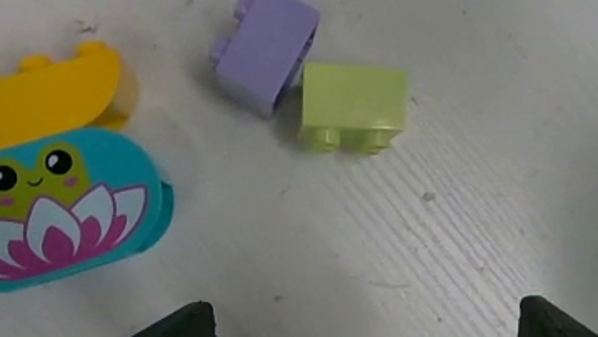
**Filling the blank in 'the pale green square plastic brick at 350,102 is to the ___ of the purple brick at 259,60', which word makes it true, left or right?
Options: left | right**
right

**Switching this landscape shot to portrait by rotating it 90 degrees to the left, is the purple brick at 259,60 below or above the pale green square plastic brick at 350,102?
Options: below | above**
below

